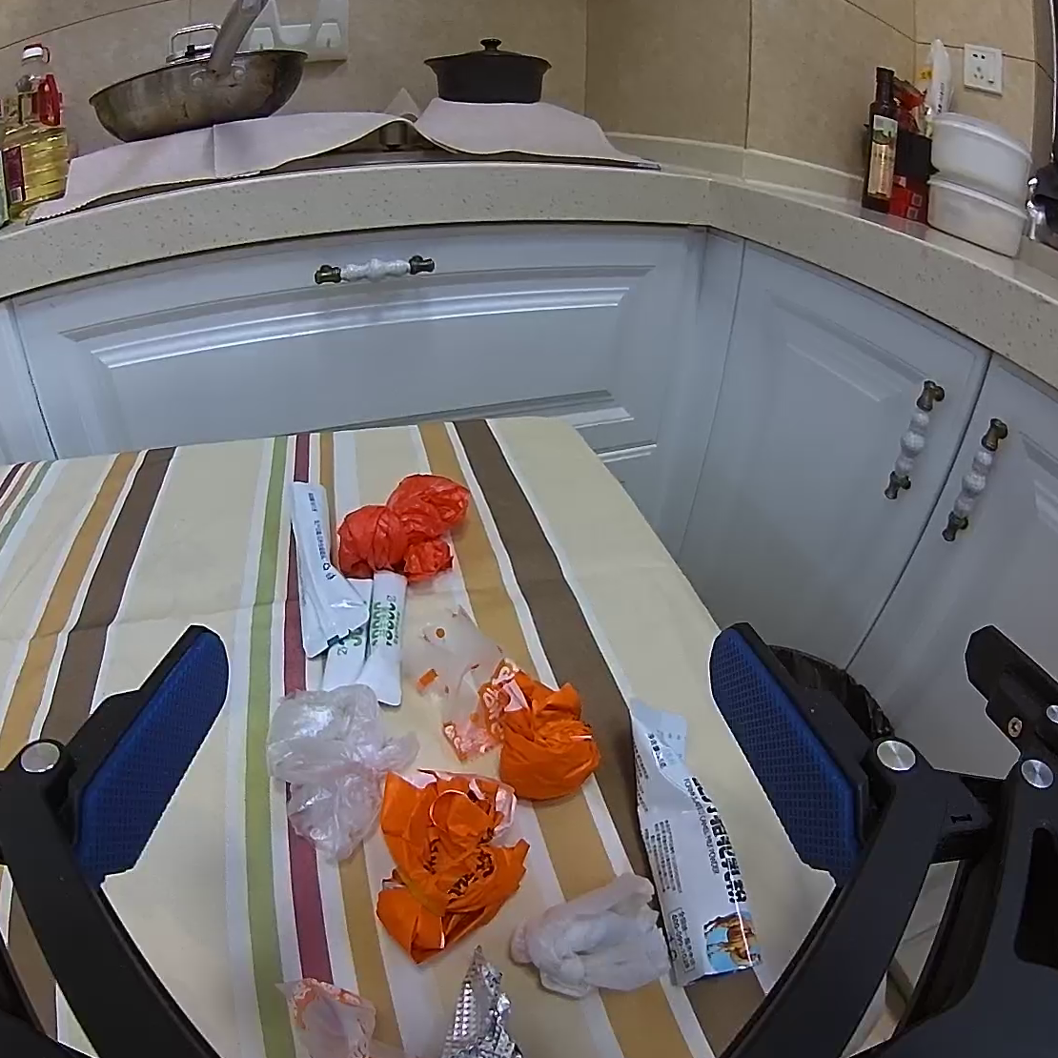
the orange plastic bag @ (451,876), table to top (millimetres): 47
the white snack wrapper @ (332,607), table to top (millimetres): 32
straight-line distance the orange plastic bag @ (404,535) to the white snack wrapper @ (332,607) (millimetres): 62
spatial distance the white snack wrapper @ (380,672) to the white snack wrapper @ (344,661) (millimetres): 23
